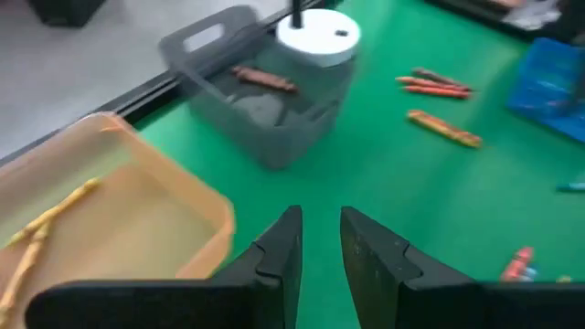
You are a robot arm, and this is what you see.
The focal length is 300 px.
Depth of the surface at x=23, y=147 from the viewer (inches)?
around 53.1 in
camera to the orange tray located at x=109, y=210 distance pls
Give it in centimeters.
around 29.9 cm
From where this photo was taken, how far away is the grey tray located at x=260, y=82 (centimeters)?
around 41.3 cm
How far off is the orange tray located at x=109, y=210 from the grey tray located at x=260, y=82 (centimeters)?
around 24.3 cm
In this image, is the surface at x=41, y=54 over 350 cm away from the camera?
no
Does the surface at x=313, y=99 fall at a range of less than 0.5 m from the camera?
yes
